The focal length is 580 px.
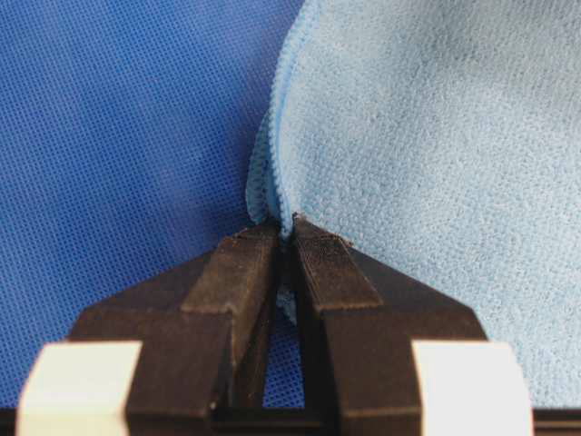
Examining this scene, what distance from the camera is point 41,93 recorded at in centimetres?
17.4

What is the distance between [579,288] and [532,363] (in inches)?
0.96

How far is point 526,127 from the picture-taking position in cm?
16.6

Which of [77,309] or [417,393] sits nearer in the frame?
[417,393]

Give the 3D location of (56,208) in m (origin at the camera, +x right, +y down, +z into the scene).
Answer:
(-0.064, -0.002, 0.165)

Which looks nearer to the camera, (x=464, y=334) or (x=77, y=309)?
(x=464, y=334)

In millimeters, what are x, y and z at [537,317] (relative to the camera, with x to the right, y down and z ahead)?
(68, 27, 152)

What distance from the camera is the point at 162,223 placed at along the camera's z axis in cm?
16.2

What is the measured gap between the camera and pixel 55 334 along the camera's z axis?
0.157 metres

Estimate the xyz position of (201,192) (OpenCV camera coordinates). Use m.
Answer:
(-0.022, -0.006, 0.164)

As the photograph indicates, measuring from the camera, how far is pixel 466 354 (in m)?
0.076

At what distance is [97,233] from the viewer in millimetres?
163

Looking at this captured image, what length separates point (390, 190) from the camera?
0.530ft

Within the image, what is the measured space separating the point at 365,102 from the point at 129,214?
0.248 ft

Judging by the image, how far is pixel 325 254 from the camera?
125mm

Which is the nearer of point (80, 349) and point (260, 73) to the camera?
point (80, 349)

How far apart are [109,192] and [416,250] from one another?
3.46 inches

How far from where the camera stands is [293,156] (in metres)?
0.162

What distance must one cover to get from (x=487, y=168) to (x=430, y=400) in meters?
0.108

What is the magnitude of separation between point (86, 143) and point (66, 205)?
19mm

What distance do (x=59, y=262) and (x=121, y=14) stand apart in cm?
7.9
